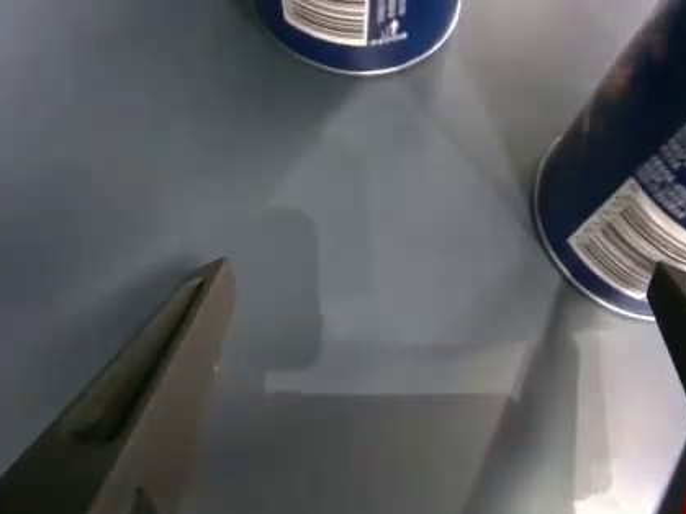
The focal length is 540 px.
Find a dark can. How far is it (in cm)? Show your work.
Location: (364, 38)
Opposite edges: (274, 37), (447, 37)
Span in pixels = 447 − 274 = 173 px
Physical span ≈ 5.4 cm
Distance from the camera = focal length × physical span ÷ span in pixels = 540 × 5.4 ÷ 173 = 16.9 cm
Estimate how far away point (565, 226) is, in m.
0.14
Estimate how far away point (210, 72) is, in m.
0.17
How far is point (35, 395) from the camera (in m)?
0.13
